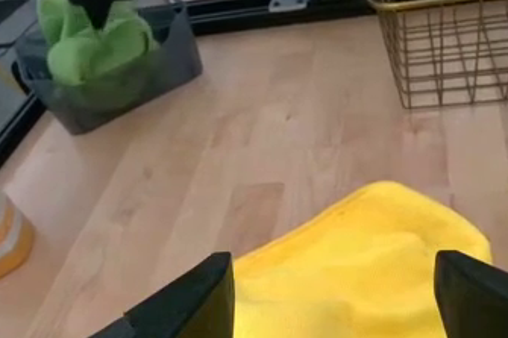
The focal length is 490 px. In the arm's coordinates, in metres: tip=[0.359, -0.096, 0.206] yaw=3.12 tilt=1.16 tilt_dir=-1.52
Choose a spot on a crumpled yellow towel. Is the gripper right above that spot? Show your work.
Crumpled yellow towel: pixel (346, 326)
Going straight down, the gripper lands: below the image
Offset right in the image ~ -0.006 m
Offset up in the image ~ 0.096 m
Image right, in the arm's axes = (cos(yaw), sin(yaw)) = (cos(3.12), sin(3.12)) = (-1.000, 0.022)
Image up, in the arm's axes = (-sin(yaw), cos(yaw)) = (-0.022, -1.000)
Move = offset right * image right + offset up * image up = -0.006 * (-1.000, 0.022) + 0.096 * (-0.022, -1.000) = (0.004, -0.096) m
Target = tip + move = (0.359, -0.096) + (0.004, -0.096) = (0.363, -0.192) m
Distance to move = sqrt(0.004**2 + (-0.096)**2) = 0.096 m
Lined up (within 0.02 m)? 0.096 >= 0.02, so no
